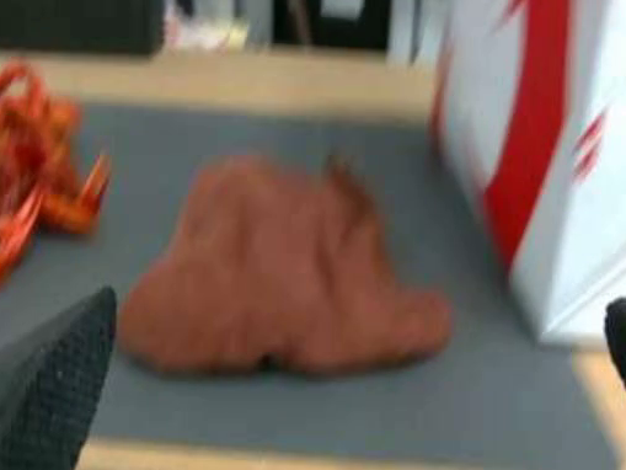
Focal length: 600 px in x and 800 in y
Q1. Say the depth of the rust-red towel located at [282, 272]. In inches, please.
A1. 12.0 inches

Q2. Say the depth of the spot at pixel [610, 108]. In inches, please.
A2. 11.0 inches

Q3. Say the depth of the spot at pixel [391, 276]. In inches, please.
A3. 14.0 inches

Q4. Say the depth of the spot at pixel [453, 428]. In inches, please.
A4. 10.2 inches

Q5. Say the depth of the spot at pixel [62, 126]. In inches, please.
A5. 19.4 inches

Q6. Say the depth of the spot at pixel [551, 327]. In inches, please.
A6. 12.3 inches

